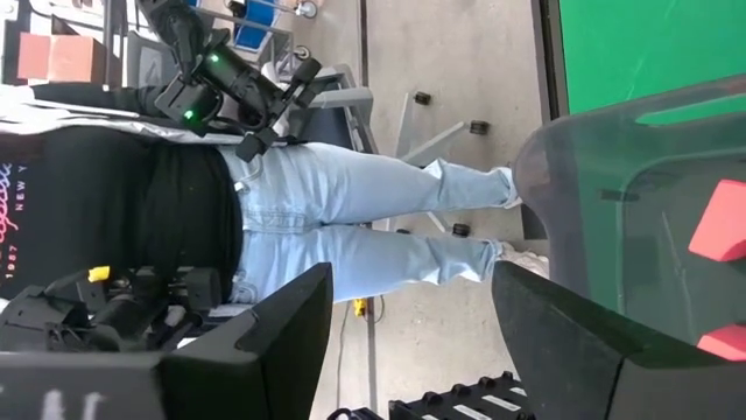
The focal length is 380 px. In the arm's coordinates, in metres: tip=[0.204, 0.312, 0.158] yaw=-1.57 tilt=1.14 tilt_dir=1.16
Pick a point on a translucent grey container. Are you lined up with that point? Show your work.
Translucent grey container: at (653, 200)
Where the gripper would land if lowered straight down: (680, 254)
Error right in the picture ≈ -0.011 m
Error up in the picture ≈ 0.026 m
Picture right, in the arm's axes = (cos(yaw), sin(yaw)) = (cos(-1.57), sin(-1.57)) = (0.001, -1.000)
Picture up, in the arm's axes = (-sin(yaw), cos(yaw)) = (1.000, 0.001)
Move = error right × picture right + error up × picture up = -0.011 × (0.001, -1.000) + 0.026 × (1.000, 0.001) = (0.026, 0.011) m
Target = tip + move = (0.204, 0.312) + (0.026, 0.011) = (0.230, 0.323) m
Distance to move = √(0.026² + 0.011²) = 0.028 m
Lined up (within 0.02 m)? 0.028 ≥ 0.02, so no
